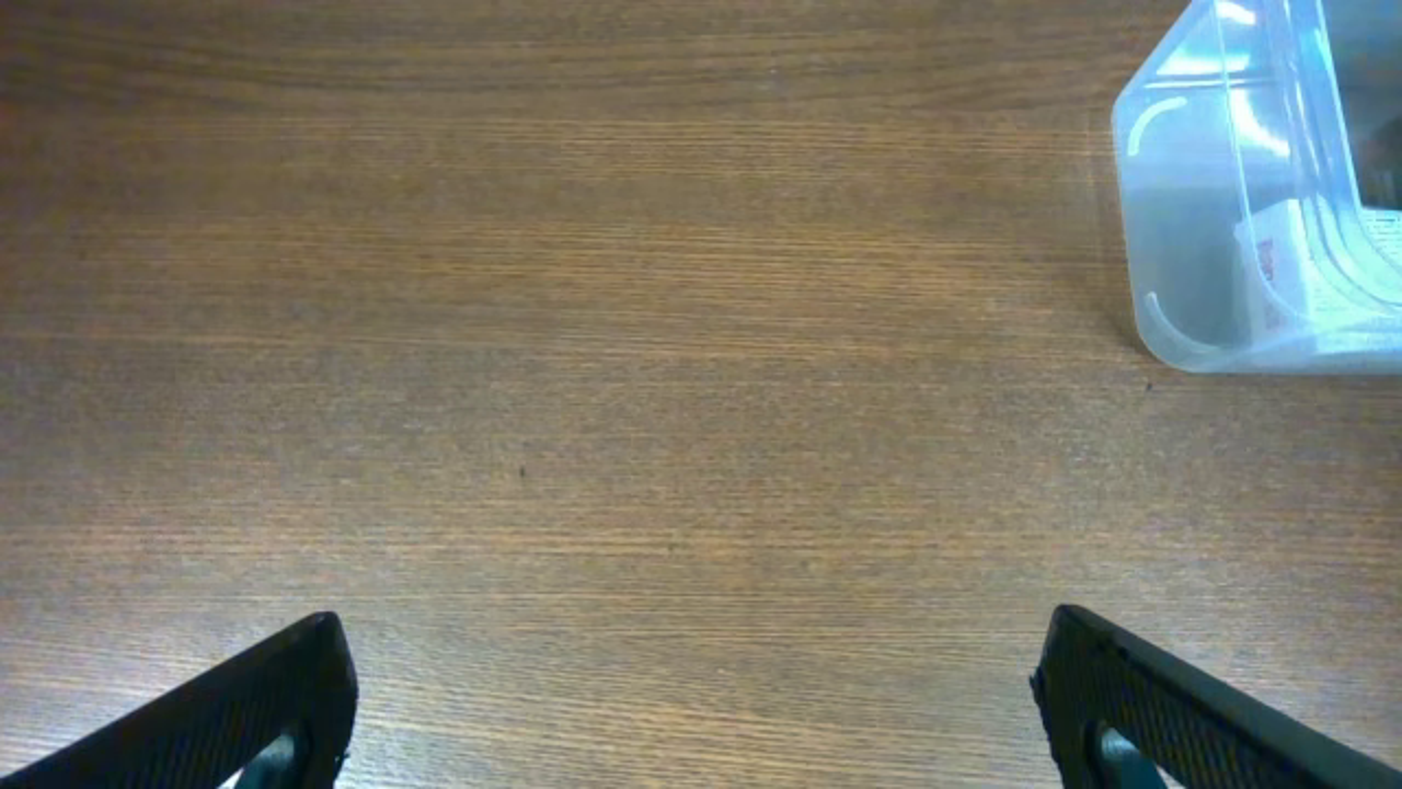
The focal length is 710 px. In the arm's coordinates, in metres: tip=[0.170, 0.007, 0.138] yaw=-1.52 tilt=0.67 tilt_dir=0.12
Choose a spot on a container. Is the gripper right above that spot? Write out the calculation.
Container: pixel (1258, 108)
Spot straight below the gripper: (724, 588)
Error right in the picture ≈ 0.137 m
Error up in the picture ≈ 0.122 m
Picture right, in the arm's axes = (cos(yaw), sin(yaw)) = (cos(-1.52), sin(-1.52)) = (0.051, -0.999)
Picture up, in the arm's axes = (-sin(yaw), cos(yaw)) = (0.999, 0.051)
Move = error right × picture right + error up × picture up = 0.137 × (0.051, -0.999) + 0.122 × (0.999, 0.051) = (0.129, -0.131) m
New position = tip + move = (0.170, 0.007) + (0.129, -0.131) = (0.299, -0.124) m
Length of the move = √(0.129² + (-0.131)²) = 0.184 m
Lined up (within 0.02 m)? 0.184 ≥ 0.02, so no
